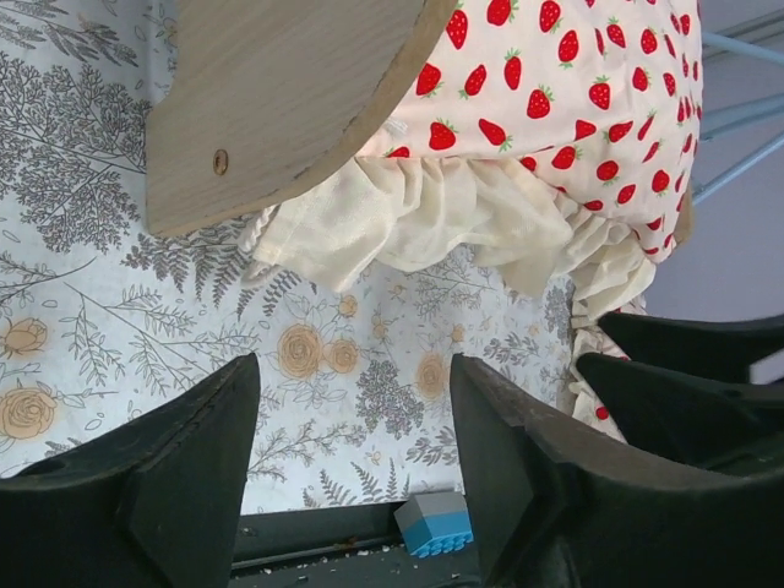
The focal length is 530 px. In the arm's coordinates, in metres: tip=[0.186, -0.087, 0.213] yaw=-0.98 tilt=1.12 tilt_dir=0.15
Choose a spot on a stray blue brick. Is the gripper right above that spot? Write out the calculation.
Stray blue brick: at (434, 523)
Spot straight below the gripper: (122, 351)
Error right in the image ≈ 0.248 m
Error up in the image ≈ -0.147 m
Image right, in the arm's axes = (cos(yaw), sin(yaw)) = (cos(-0.98), sin(-0.98)) = (0.557, -0.830)
Image up, in the arm's axes = (-sin(yaw), cos(yaw)) = (0.830, 0.557)
Move = error right * image right + error up * image up = 0.248 * (0.557, -0.830) + (-0.147) * (0.830, 0.557) = (0.016, -0.288) m
New position = tip + move = (0.186, -0.087) + (0.016, -0.288) = (0.202, -0.375) m
Distance to move = sqrt(0.016^2 + (-0.288)^2) = 0.288 m
Lined up (within 0.02 m)? 0.288 >= 0.02, so no
